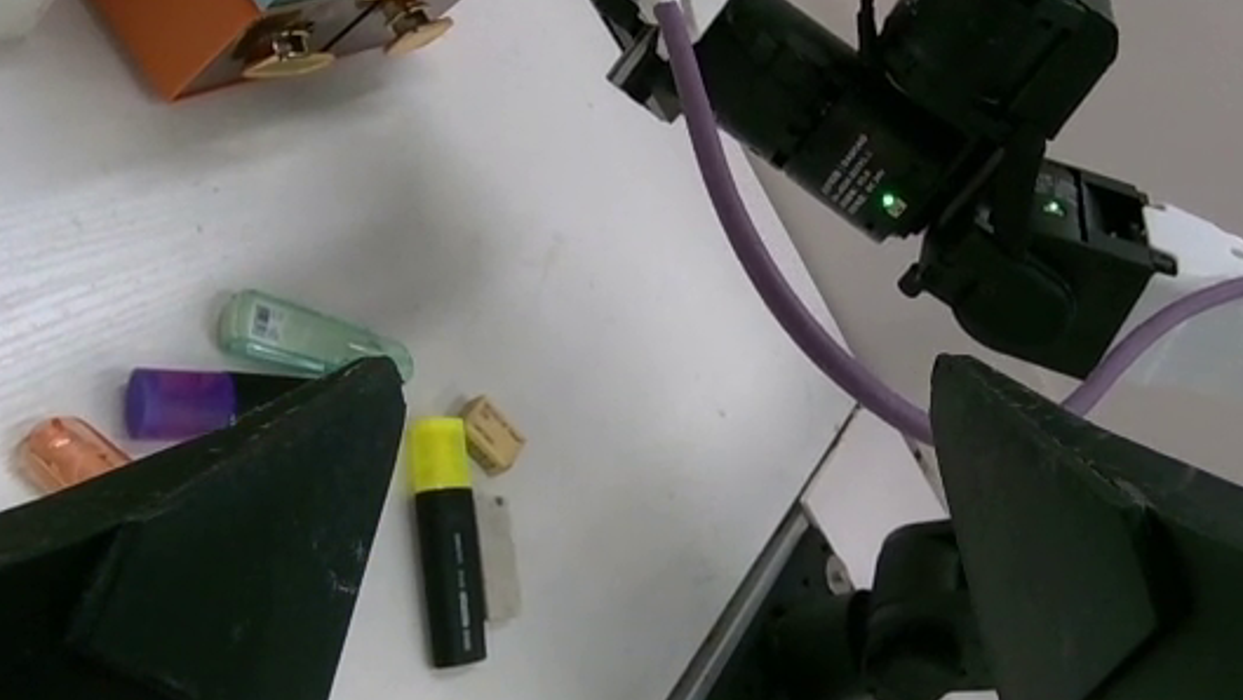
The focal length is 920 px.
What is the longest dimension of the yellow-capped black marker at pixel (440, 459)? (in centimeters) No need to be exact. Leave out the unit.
10
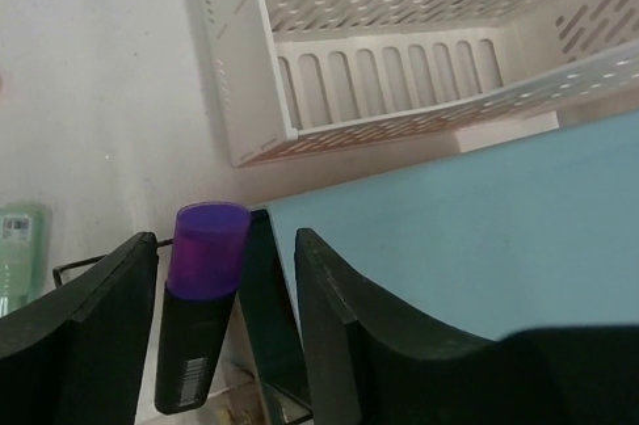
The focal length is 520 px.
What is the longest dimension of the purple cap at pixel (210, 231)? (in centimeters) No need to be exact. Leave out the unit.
4
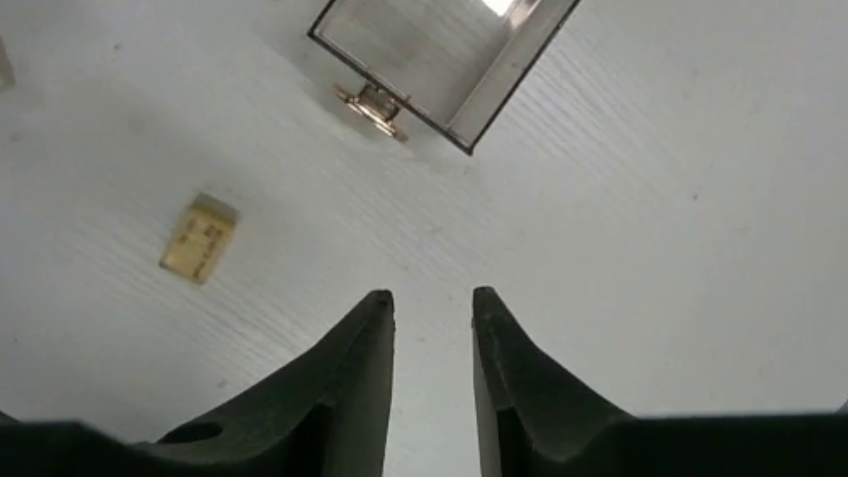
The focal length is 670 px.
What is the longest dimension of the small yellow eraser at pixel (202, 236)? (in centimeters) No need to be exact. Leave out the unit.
4
